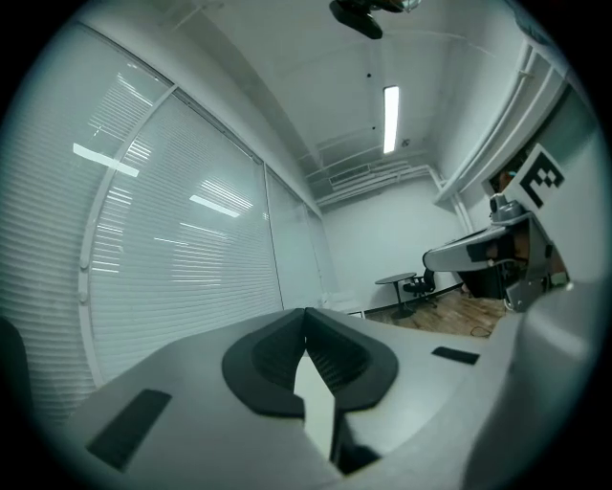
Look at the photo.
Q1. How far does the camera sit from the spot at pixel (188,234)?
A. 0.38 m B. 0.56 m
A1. B. 0.56 m

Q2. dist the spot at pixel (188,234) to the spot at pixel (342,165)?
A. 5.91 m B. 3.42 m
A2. B. 3.42 m

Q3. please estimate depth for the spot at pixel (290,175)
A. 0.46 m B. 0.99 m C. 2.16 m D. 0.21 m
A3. C. 2.16 m

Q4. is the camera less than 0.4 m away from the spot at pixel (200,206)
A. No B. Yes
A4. A. No

